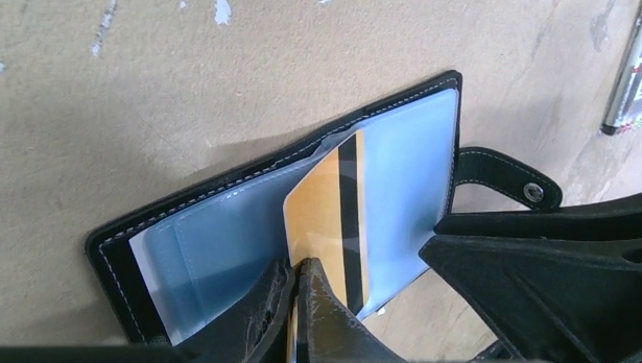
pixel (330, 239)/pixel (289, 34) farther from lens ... pixel (330, 239)
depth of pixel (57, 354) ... 3.2 centimeters
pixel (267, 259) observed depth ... 15.4 centimeters
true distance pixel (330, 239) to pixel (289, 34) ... 7.3 centimeters
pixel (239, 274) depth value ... 14.7 centimeters
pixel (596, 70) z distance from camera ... 30.7 centimeters
